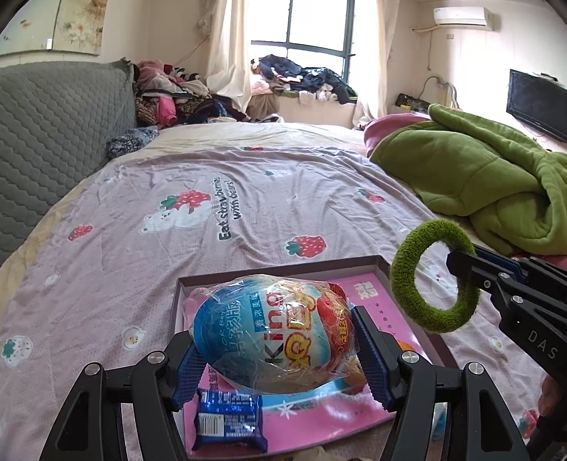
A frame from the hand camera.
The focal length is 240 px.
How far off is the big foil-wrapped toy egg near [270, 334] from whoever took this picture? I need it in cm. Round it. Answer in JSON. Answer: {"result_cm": 8}
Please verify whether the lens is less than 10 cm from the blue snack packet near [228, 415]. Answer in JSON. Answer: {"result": false}
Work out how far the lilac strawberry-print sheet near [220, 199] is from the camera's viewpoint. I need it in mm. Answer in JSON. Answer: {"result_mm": 517}
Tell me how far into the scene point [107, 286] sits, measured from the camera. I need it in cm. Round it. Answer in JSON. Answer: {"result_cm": 29}
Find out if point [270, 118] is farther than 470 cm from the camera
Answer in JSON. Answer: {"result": false}
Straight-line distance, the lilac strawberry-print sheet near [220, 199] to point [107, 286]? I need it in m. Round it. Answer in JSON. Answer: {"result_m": 0.31}
